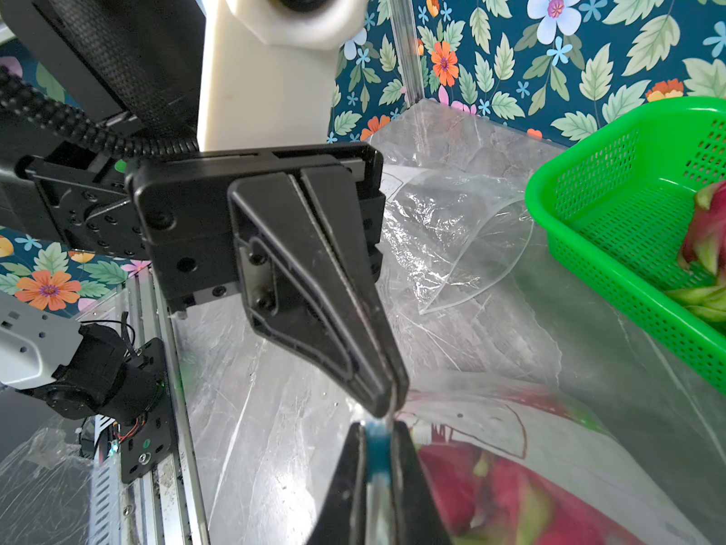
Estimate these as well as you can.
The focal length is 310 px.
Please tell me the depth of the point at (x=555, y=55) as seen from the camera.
46.5 centimetres
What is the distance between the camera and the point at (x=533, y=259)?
41.3 centimetres
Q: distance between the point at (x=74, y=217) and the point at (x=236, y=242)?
11.8 centimetres
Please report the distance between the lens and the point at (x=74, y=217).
16.1 centimetres
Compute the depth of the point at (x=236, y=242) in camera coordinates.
10.9 centimetres
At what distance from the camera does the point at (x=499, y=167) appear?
53.3 centimetres
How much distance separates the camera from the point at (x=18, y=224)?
16.0 centimetres
